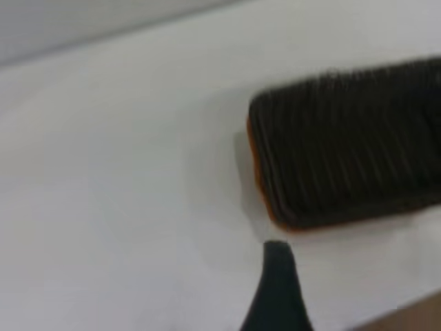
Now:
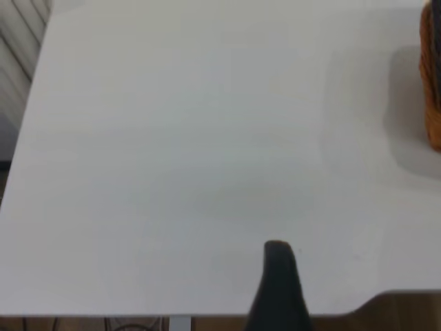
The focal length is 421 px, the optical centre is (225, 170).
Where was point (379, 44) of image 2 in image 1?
[218, 134]
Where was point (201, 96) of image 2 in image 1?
[73, 238]
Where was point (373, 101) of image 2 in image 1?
[228, 193]
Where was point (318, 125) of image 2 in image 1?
[188, 233]
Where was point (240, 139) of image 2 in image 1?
[123, 272]
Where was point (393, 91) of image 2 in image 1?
[241, 179]
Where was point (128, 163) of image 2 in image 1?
out of view
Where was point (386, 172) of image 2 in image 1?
[254, 259]
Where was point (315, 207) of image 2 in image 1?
[207, 315]
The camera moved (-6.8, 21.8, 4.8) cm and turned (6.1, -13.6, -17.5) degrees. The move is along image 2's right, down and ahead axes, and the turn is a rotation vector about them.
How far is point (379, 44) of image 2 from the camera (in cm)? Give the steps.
In image 1: (218, 134)
Lens distortion: small
With the camera's turn undone = (218, 134) rotated by (-6.1, 13.6, 17.5) degrees = (322, 193)
Shift in y = 193 - 44 = 149 px
Pixels from centre = 193 - 170 = 23 px
Depth = (focal length · move down - pixels from centre · move ahead) / shift = (421 · 21.8 - 23 · 4.8) / 149 = (9177.8 - 110.4) / 149 = 9067.4 / 149 = 60.9 cm
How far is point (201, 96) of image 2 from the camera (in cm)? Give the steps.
In image 1: (73, 238)
Lens distortion: small
With the camera's turn undone = (73, 238) rotated by (-6.1, 13.6, 17.5) degrees = (157, 246)
Shift in y = 246 - 96 = 150 px
Pixels from centre = 246 - 170 = 76 px
Depth = (focal length · move down - pixels from centre · move ahead) / shift = (421 · 21.8 - 76 · 4.8) / 150 = (9177.8 - 364.8) / 150 = 8813 / 150 = 58.8 cm
